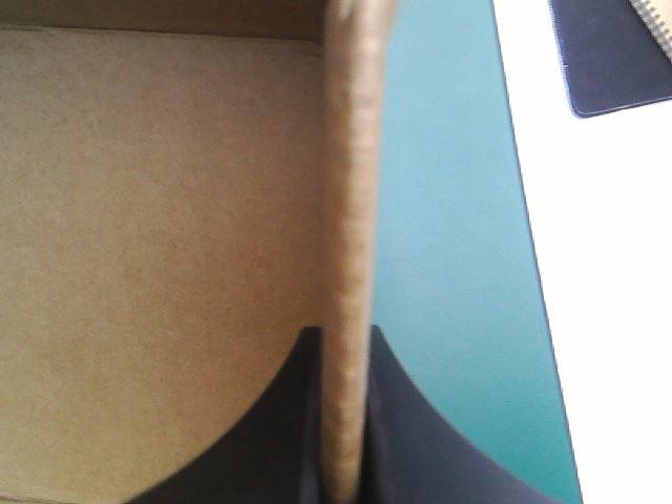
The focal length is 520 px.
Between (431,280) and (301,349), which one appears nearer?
(301,349)

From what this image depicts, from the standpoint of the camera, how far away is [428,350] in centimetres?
27.4

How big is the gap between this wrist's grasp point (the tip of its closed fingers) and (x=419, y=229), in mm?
163

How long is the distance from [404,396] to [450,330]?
19.6 cm

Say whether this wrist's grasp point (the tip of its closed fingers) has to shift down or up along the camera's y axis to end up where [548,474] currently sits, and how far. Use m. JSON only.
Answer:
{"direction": "down", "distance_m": 0.100}

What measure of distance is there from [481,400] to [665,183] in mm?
258

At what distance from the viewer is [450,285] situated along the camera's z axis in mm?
276

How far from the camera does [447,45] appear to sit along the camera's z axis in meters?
0.28

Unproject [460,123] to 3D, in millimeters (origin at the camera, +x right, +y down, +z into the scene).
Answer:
(67, -56, 280)

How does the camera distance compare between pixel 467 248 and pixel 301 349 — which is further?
pixel 467 248

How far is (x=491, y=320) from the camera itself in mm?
278

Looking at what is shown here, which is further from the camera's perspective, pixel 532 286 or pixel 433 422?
pixel 532 286

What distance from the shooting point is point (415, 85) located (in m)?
0.28

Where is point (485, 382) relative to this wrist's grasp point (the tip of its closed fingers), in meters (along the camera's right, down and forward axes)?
(0.079, 0.050, 0.155)

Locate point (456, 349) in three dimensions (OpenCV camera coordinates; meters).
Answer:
(0.064, 0.064, 0.276)

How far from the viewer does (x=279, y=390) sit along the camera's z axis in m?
0.09

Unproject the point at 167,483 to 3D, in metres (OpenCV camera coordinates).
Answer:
(-0.020, 0.030, 0.062)

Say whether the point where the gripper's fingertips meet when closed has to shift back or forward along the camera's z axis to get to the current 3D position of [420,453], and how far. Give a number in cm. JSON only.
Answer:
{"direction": "back", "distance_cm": 5.1}

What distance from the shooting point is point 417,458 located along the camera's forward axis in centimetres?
7.0

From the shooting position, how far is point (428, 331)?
27.4cm

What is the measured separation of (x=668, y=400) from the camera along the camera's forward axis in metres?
0.38

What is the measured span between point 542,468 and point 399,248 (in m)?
0.14

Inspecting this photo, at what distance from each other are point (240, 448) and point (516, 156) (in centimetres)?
24.8

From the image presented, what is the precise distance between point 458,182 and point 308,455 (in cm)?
22.6

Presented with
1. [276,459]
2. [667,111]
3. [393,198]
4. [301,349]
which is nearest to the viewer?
[276,459]

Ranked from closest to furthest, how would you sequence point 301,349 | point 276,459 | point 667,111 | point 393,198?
point 276,459
point 301,349
point 393,198
point 667,111

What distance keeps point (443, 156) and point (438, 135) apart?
0.01 meters
